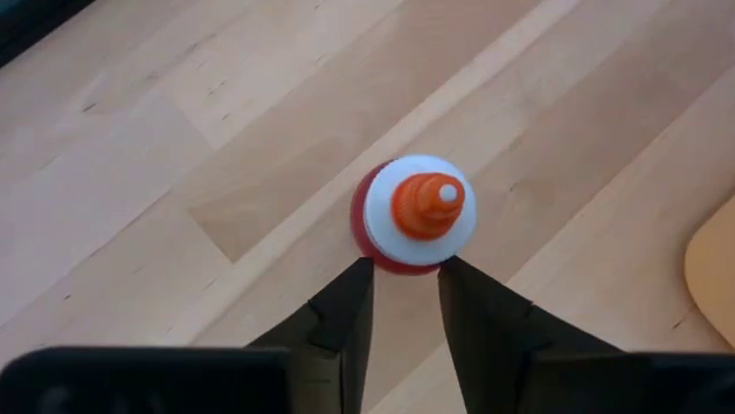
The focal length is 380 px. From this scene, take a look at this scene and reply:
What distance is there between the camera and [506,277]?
180 mm

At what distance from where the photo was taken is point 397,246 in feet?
0.291

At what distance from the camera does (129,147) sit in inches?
7.01

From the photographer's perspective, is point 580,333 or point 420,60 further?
point 420,60

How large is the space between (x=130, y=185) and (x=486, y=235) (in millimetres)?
170

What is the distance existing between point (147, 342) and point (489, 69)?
20.8 centimetres

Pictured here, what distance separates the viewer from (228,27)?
18.7 cm

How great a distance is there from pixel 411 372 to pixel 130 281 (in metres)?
0.135

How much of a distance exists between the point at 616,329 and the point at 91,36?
291 millimetres

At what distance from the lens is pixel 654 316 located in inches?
7.16

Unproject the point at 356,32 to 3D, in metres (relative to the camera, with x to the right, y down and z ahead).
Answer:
(-0.005, -0.088, 0.190)

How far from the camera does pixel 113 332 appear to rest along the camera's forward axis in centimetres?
16.9

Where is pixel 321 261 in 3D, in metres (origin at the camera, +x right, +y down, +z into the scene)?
(-0.021, 0.025, 0.177)

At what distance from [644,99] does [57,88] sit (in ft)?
0.958

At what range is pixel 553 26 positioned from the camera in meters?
0.197

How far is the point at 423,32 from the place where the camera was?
7.57 inches

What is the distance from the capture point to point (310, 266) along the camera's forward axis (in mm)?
176

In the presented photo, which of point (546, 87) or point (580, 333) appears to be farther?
point (546, 87)

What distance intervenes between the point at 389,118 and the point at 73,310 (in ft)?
0.554

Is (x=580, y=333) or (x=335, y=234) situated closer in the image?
(x=580, y=333)

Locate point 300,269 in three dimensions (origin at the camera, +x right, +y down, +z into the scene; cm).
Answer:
(-3.1, 2.9, 17.6)
